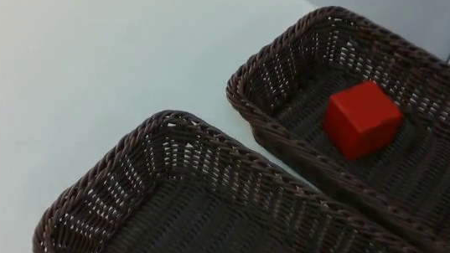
Is the red cube at (361, 118) narrow enough for fingers limited to a 5cm opening?
1) No
2) Yes
Answer: 1
Which horizontal direction should the red cube at (361, 118) be moved so that it is in the centre of the image, not off to one side?
1) left
2) right
Answer: 1
